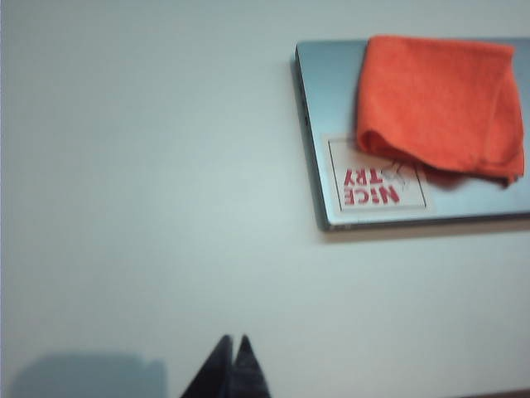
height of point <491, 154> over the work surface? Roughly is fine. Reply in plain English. Its height is 35 mm.
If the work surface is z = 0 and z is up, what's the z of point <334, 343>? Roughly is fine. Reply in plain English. It's 0 mm up.
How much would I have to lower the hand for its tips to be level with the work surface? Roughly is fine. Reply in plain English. The tips are 204 mm up.
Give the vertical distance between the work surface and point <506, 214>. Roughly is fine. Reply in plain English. Its height is 18 mm.
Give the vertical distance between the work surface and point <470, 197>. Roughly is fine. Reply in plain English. Its height is 20 mm.
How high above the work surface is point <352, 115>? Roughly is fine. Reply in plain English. It's 22 mm up.
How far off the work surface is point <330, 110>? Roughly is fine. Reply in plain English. Its height is 22 mm.
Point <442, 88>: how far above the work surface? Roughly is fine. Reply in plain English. It's 39 mm up.
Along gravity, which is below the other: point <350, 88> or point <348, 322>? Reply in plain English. It's point <348, 322>.
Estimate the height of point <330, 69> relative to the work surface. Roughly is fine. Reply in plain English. Its height is 23 mm.
